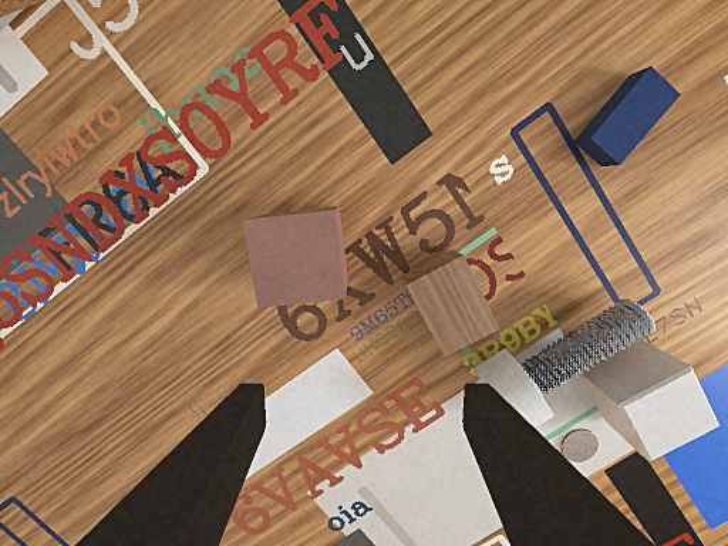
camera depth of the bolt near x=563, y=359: 18.3 cm
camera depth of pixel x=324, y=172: 18.8 cm
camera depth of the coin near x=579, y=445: 22.0 cm
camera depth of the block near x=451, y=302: 18.3 cm
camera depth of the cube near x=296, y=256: 15.8 cm
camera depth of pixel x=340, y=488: 22.7 cm
